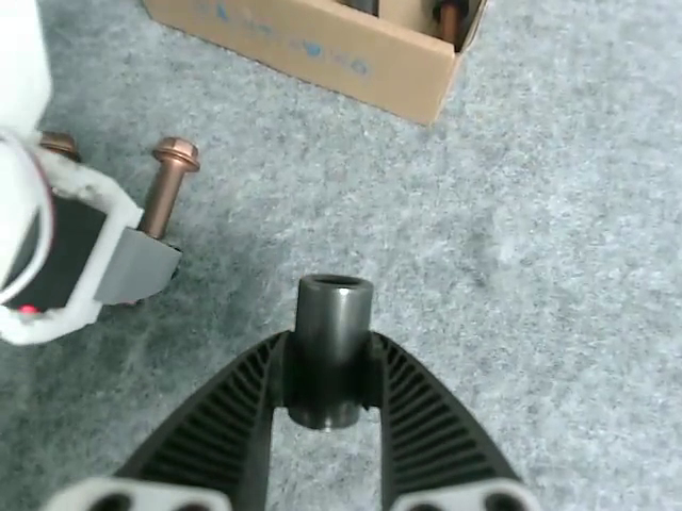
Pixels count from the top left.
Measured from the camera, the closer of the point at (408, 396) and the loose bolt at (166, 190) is the point at (408, 396).
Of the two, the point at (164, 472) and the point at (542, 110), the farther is the point at (542, 110).
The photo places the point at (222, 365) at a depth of 19.6 centimetres.
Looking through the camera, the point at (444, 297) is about 20.7 centimetres away.
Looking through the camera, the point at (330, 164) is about 22.4 centimetres away.
